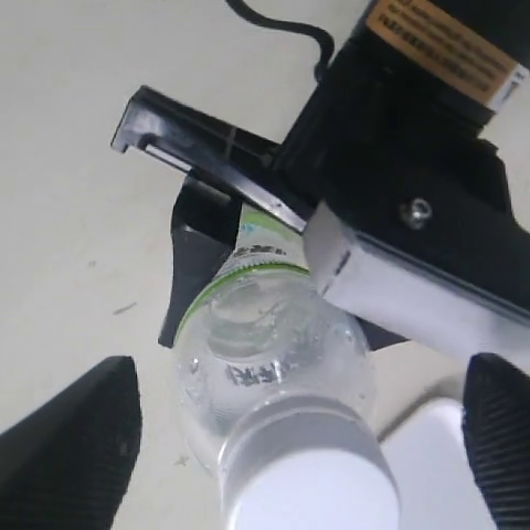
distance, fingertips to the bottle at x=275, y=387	2.2 cm
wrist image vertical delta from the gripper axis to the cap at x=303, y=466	1.1 cm down
